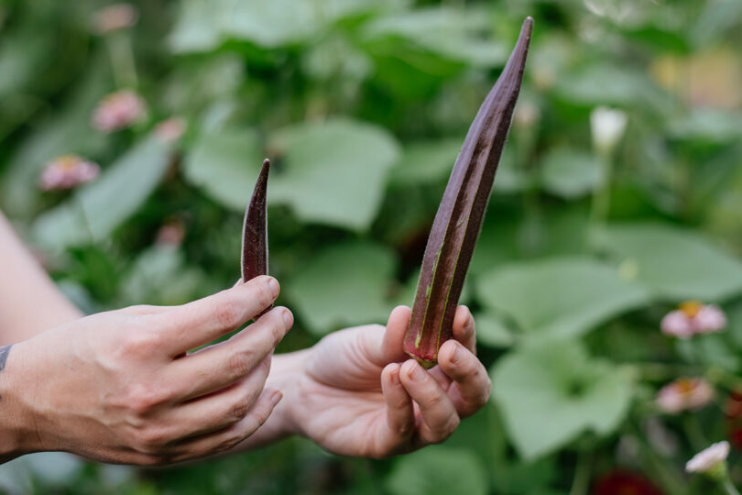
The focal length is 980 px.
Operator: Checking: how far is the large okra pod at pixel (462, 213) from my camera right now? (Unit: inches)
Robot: 20.5 inches
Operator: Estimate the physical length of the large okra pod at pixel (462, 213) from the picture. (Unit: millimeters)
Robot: 190 millimeters
